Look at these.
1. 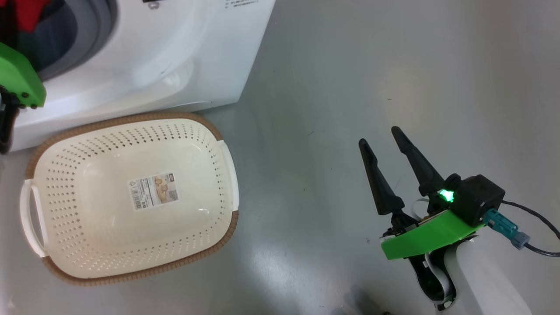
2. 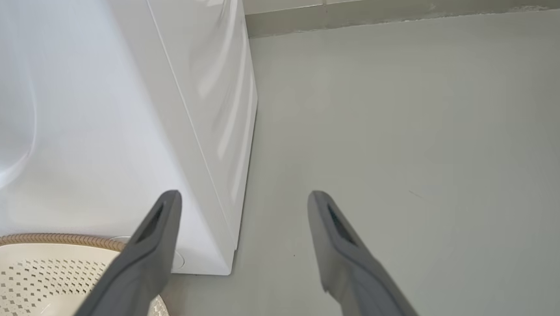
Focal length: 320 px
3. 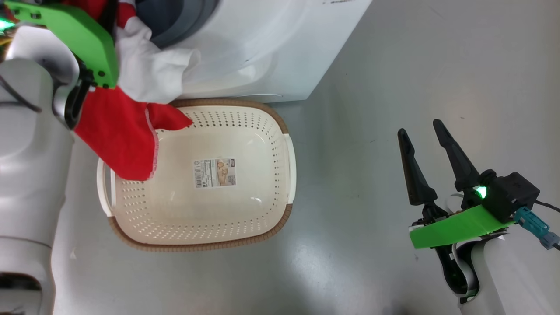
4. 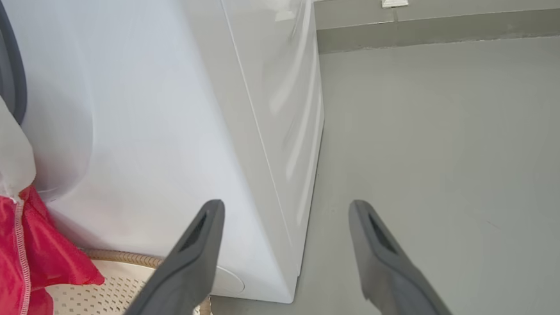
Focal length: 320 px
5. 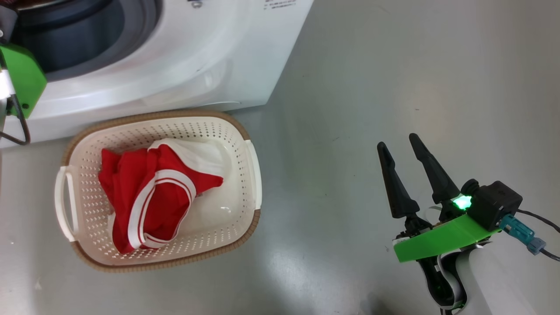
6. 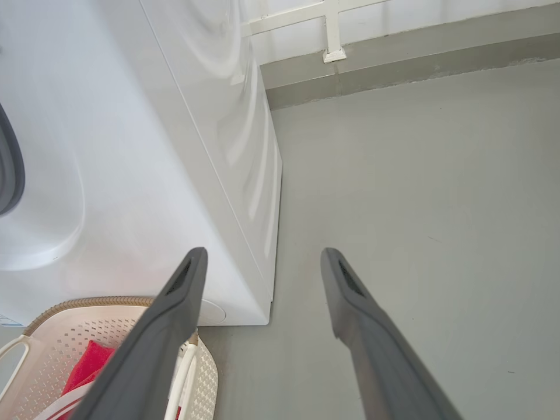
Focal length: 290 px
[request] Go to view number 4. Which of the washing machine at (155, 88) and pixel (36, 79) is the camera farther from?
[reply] pixel (36, 79)
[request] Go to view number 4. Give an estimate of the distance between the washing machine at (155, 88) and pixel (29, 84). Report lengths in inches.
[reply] about 5.1 inches
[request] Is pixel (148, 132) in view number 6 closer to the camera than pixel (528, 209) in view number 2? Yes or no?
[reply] yes
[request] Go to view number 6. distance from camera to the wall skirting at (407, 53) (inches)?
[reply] about 34.2 inches
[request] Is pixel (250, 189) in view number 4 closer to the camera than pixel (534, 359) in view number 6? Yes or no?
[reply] yes
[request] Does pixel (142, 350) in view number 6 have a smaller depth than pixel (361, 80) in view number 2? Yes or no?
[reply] yes
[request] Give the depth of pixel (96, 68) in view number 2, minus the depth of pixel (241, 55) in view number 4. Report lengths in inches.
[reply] -1.2 inches
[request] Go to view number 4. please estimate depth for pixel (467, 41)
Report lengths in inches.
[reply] about 32.3 inches
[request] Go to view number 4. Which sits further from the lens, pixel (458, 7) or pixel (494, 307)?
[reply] pixel (458, 7)
